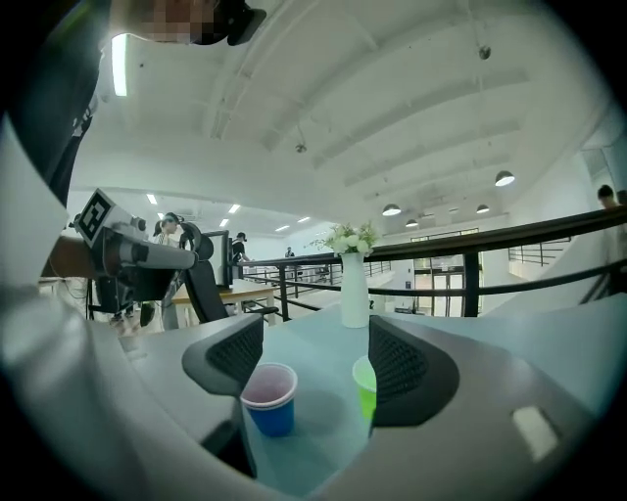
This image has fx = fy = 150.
What's the camera depth reading for the spot at (189,228) (centimetres)? No need to be exact.
52cm.

i need the depth for the spot at (386,264)
(Unit: centimetres) No need to be exact.
663cm.

How long would a straight line from the spot at (386,264) to the spot at (189,228) be (centimetres)? No need to be exact.
734cm.

Depth to the spot at (336,117), please. (Unit: centimetres) No need to be exact.
239cm.

Could you check which is nearer to the camera, the spot at (276,174) or the spot at (395,308)?
The spot at (276,174).

